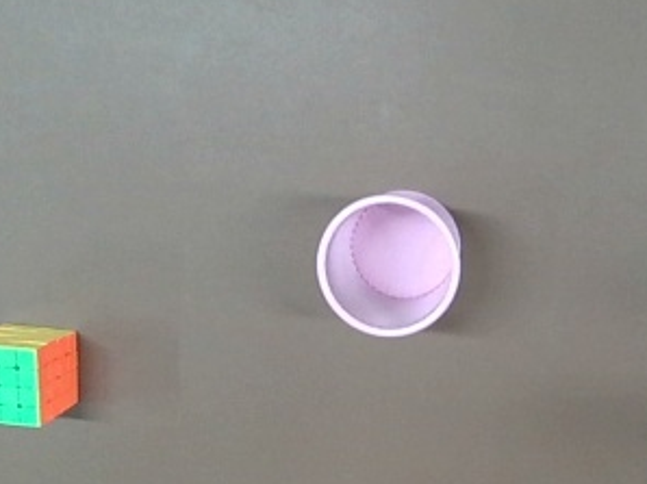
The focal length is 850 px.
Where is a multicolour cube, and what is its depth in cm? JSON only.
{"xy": [18, 372], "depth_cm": 59.9}
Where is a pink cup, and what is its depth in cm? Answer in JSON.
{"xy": [389, 248], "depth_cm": 61.3}
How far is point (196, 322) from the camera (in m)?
0.643
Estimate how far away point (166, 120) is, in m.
0.610
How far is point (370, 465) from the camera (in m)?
0.661
